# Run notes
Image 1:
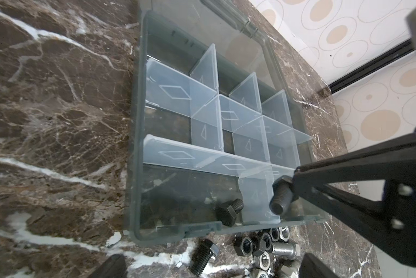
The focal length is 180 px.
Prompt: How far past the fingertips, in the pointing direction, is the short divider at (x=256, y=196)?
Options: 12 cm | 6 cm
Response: 12 cm

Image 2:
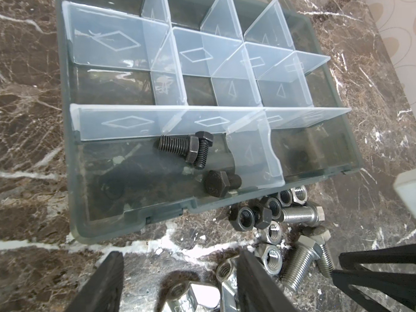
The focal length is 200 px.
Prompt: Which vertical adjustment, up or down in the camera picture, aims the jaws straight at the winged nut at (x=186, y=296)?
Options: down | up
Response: down

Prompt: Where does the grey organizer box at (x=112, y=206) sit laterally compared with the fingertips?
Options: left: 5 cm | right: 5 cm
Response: left: 5 cm

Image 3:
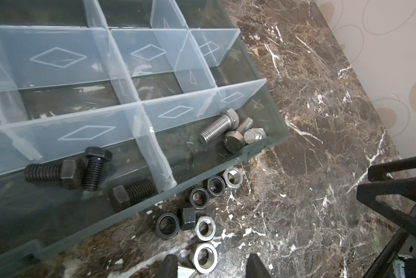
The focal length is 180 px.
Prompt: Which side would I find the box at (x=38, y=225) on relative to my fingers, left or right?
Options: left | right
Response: left

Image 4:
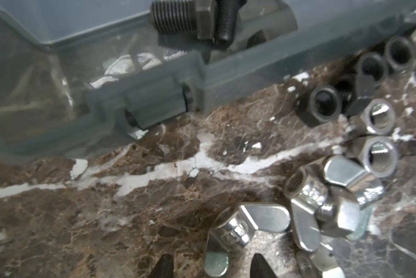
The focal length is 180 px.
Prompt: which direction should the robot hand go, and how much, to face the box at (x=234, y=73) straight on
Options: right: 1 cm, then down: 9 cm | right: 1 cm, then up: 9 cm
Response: right: 1 cm, then up: 9 cm

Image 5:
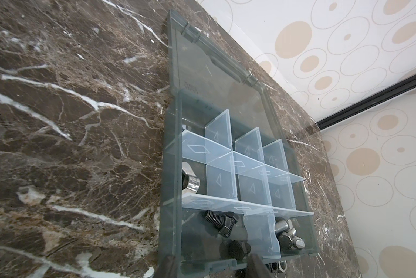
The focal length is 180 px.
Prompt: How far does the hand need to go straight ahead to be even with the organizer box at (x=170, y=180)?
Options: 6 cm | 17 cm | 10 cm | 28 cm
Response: 10 cm

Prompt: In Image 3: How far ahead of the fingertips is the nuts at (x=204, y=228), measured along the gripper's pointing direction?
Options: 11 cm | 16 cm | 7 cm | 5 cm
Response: 7 cm

